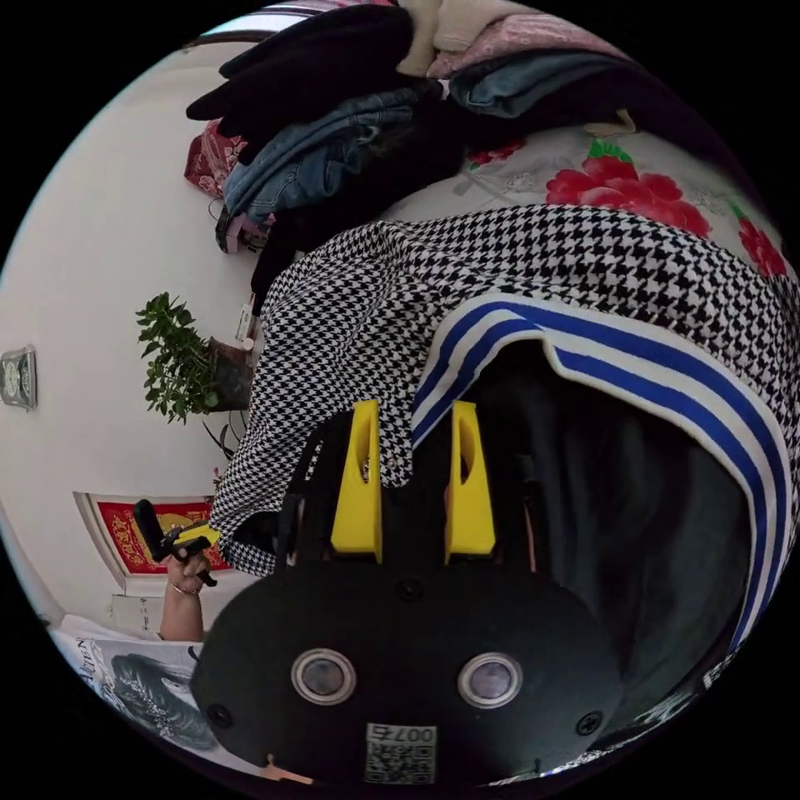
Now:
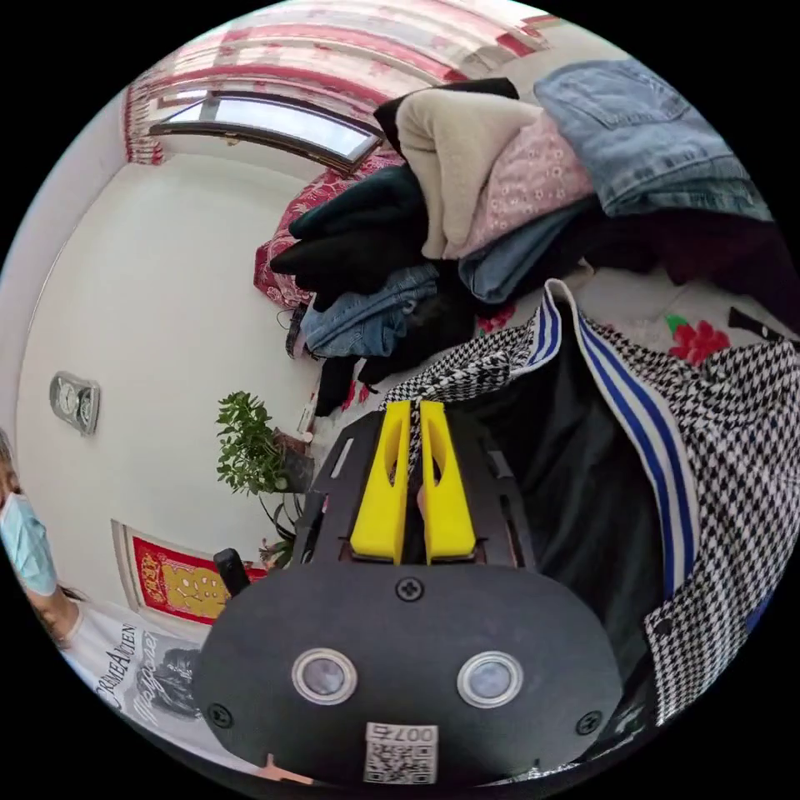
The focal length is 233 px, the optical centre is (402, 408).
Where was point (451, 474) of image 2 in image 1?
moved
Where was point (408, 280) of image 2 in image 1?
[372, 100]
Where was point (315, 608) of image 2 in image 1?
on the gripper
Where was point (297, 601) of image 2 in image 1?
on the gripper
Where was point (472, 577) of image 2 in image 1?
on the gripper
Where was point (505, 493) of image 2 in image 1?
on the gripper
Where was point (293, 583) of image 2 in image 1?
on the gripper
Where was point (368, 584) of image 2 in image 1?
on the gripper
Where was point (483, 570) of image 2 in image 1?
on the gripper
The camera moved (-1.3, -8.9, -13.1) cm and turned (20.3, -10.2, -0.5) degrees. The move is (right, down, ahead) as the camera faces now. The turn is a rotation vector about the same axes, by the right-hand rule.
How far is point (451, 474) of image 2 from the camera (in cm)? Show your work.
Same point in image 1: it moved, so can't triangulate
Depth: about 8.0 cm
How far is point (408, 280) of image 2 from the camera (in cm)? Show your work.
Same point in image 1: (372, 100)
Lens distortion: too large to triangulate
Depth: about 39.3 cm
